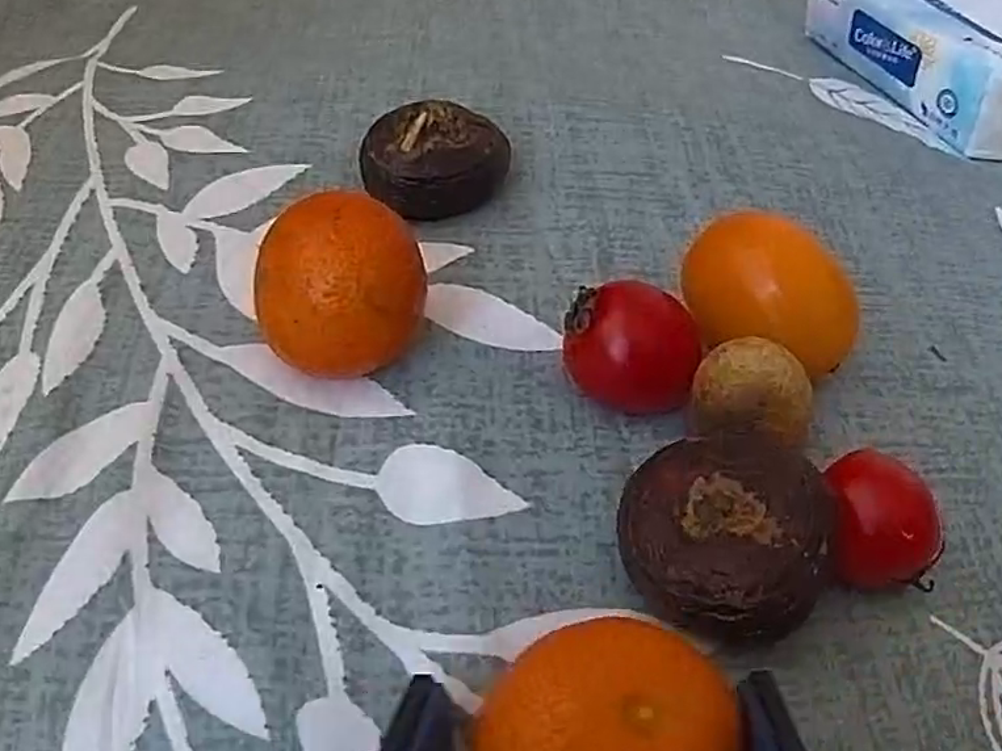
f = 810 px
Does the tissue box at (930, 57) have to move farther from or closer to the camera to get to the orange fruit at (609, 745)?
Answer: closer
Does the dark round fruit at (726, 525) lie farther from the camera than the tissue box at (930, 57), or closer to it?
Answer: closer
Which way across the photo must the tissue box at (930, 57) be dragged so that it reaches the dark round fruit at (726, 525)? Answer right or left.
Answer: left
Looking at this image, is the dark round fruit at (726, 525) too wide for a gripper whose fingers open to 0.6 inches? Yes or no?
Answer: Yes.
